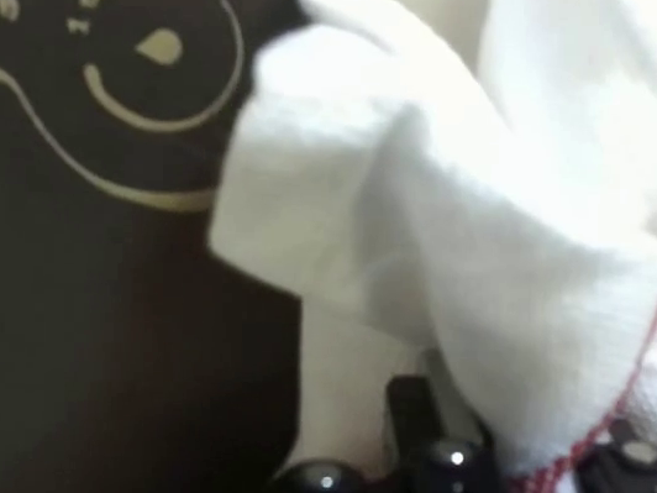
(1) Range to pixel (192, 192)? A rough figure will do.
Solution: Estimated at 17 cm.
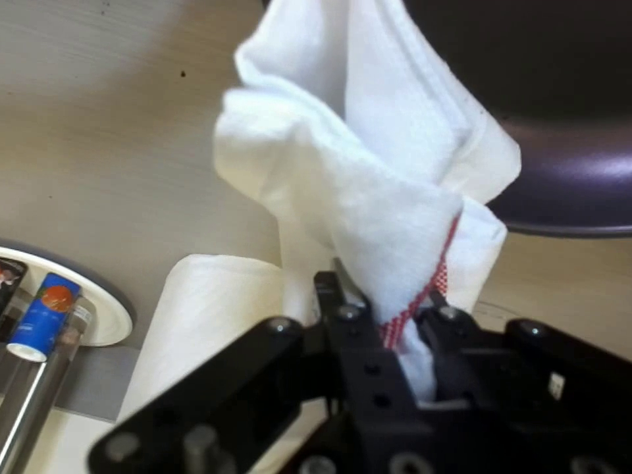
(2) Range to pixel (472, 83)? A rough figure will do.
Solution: Estimated at 27 cm.
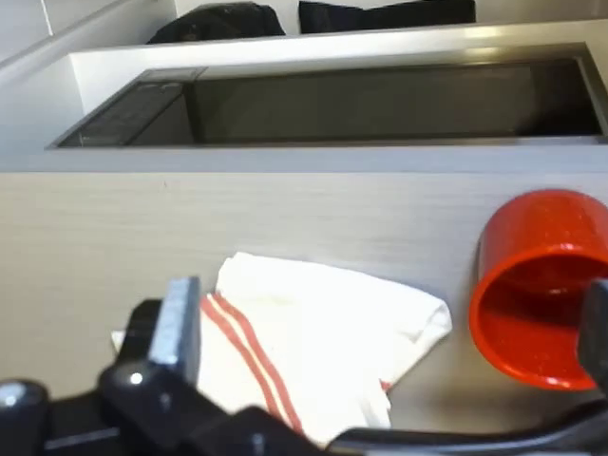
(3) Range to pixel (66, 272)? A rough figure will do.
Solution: Estimated at 51 cm.
